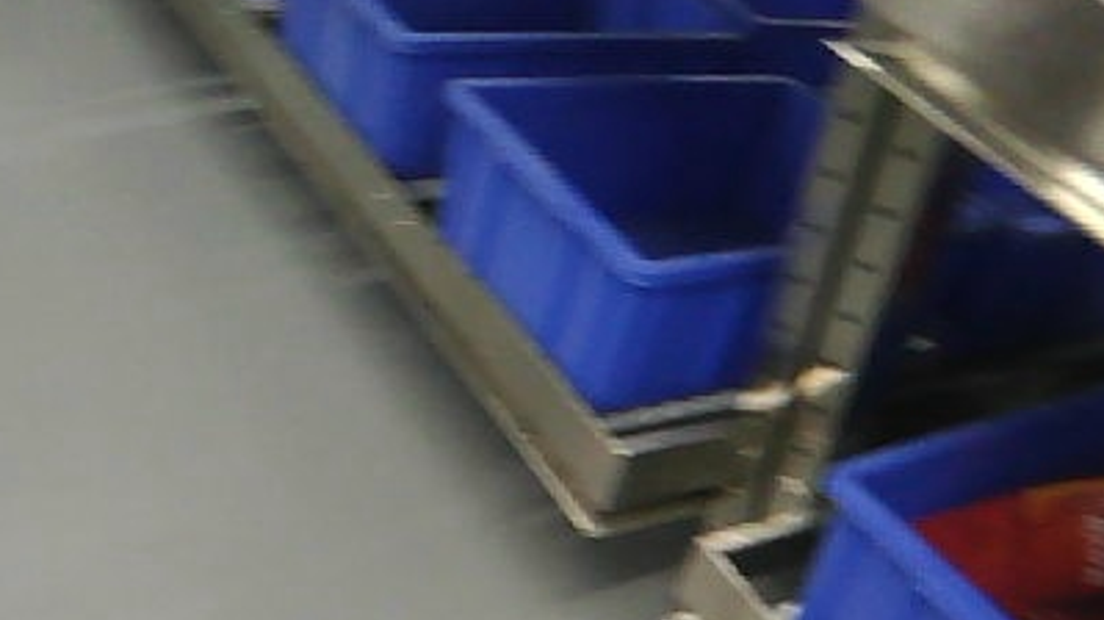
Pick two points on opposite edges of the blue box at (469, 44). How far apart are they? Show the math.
Physical size ≈ 51.8 cm
Edge pixels: (289, 44), (740, 44)
Apparent size = 740 - 289 = 451 px
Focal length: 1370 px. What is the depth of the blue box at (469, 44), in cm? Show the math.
Depth = focal length · physical size / apparent size = 1370 · 51.8 / 451 = 157.4 cm
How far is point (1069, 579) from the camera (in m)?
1.202
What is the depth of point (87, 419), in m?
1.664
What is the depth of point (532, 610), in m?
1.529
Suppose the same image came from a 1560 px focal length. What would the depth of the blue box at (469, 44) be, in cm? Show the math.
Depth = focal length · physical size / apparent size = 1560 · 51.8 / 451 = 179.2 cm
